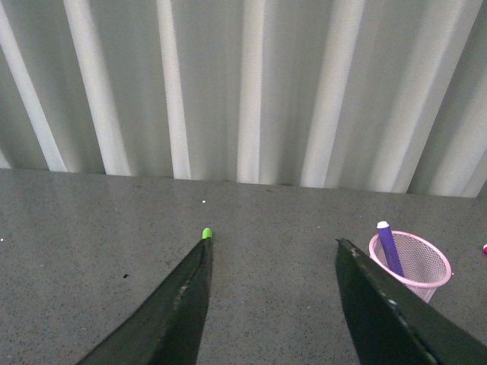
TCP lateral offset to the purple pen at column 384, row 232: Right: 6.6 in
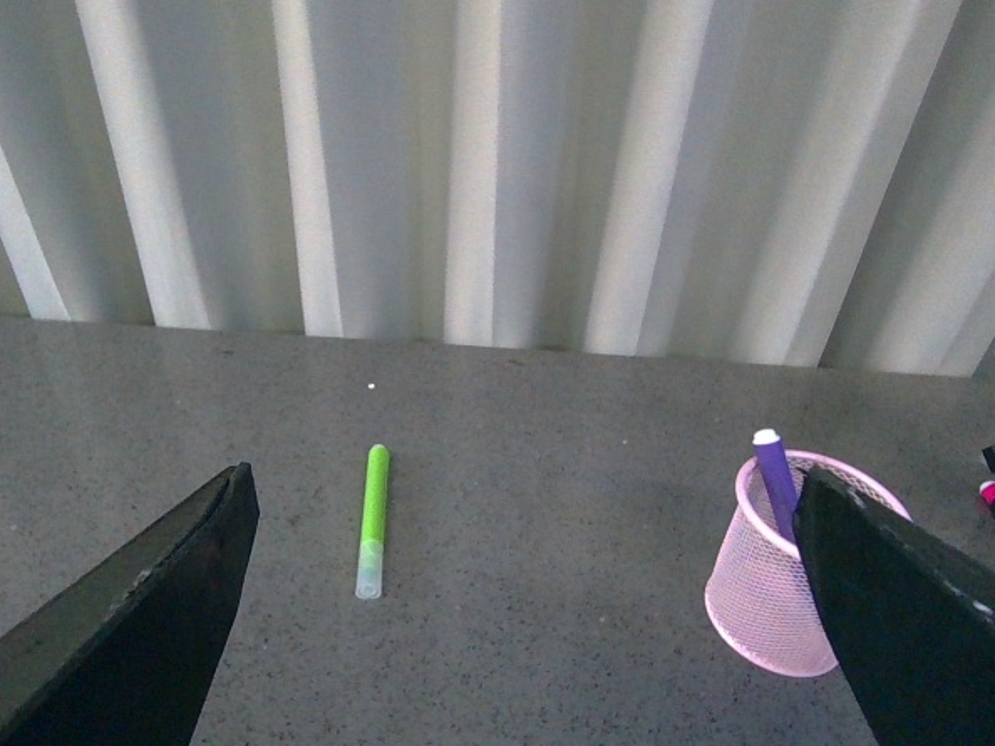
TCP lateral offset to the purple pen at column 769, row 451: Right: 6.6 in
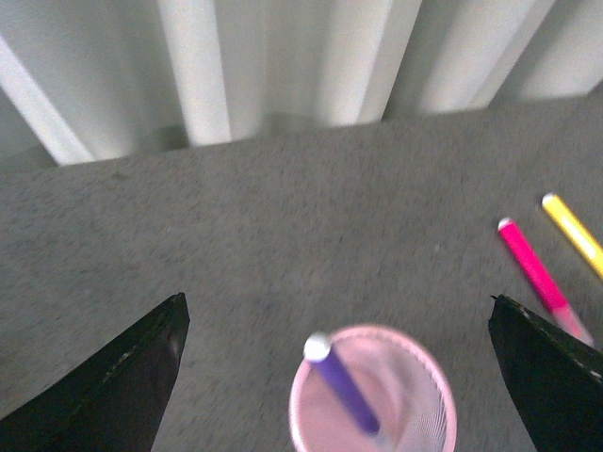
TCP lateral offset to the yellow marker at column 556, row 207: Right: 11.0 in
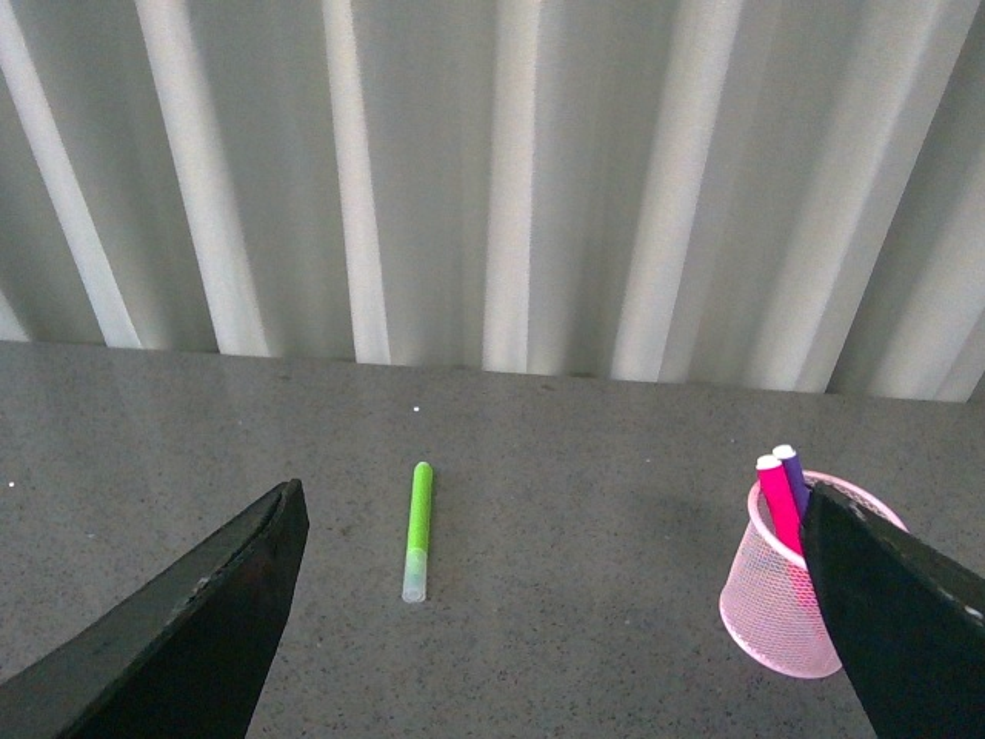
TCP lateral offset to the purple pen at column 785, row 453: Right: 6.8 in
